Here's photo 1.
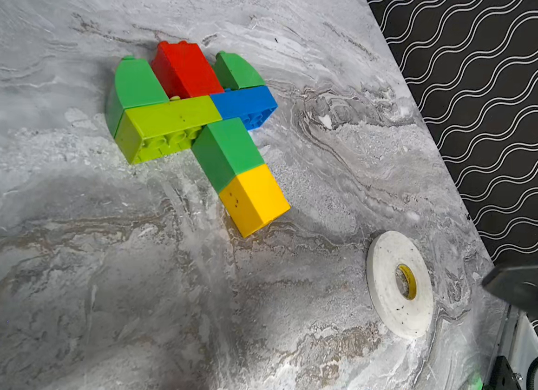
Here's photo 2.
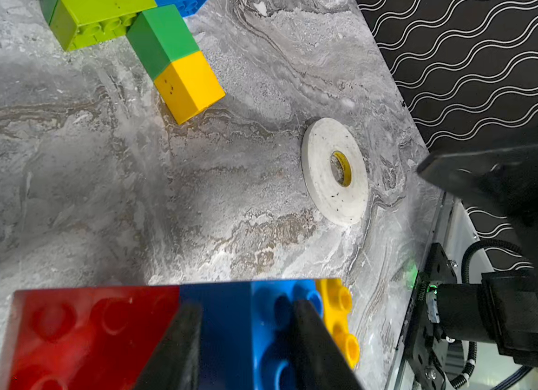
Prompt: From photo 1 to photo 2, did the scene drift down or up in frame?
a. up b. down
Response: a. up

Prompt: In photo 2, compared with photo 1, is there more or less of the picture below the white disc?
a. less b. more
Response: b. more

